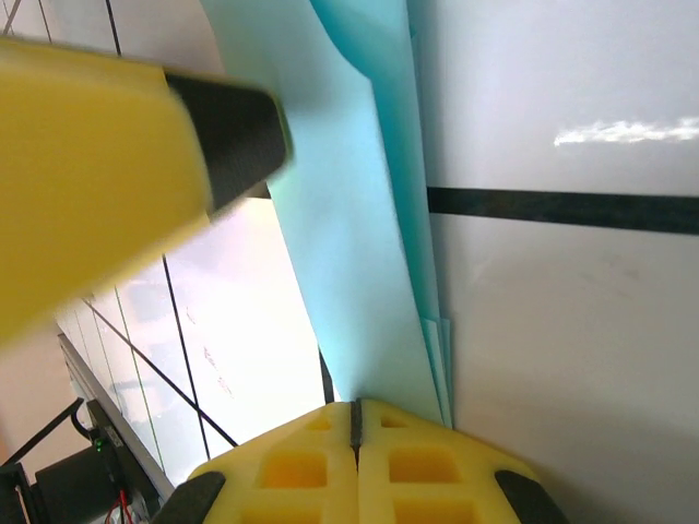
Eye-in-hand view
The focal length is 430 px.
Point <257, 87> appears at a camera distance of 74 millimeters.
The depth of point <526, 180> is 56 millimeters.
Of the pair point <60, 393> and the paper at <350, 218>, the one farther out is point <60, 393>.
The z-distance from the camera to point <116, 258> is 45 millimeters.
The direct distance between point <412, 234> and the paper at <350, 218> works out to 12 millimeters.
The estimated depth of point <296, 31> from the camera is 69 millimeters.
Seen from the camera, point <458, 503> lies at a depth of 57 millimeters.
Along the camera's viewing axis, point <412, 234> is 69 millimeters out.
